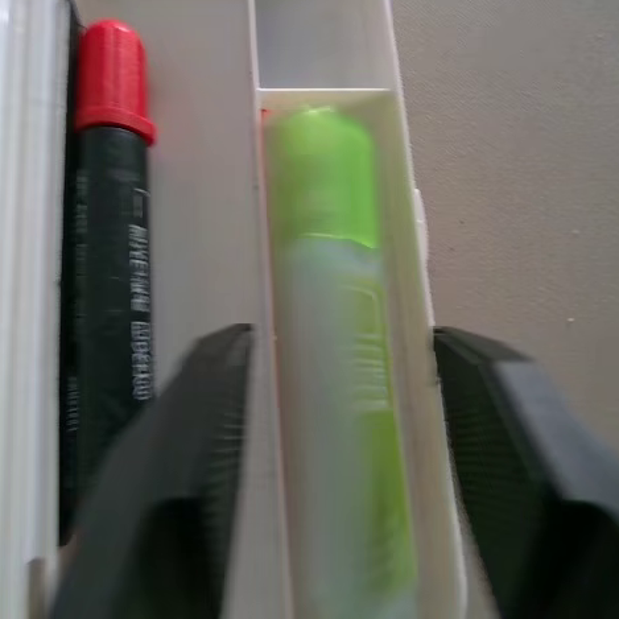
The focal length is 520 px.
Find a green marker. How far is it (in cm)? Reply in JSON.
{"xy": [354, 569], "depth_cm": 10.1}
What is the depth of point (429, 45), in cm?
15.9
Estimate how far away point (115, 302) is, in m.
0.112
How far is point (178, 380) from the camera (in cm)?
7.8
